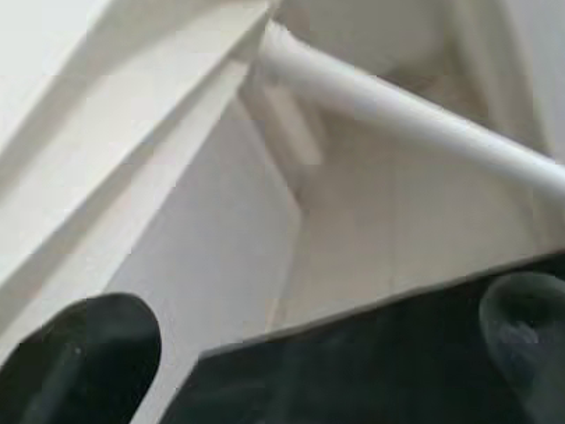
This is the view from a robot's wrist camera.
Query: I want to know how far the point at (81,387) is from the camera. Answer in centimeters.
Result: 7.2 cm
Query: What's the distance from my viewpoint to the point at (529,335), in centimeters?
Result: 9.1 cm
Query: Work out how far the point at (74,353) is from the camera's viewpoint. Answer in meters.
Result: 0.073 m
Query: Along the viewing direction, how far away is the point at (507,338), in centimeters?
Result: 9.7 cm
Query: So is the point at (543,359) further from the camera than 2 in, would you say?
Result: yes
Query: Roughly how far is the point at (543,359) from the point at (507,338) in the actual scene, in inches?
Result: 0.4 in
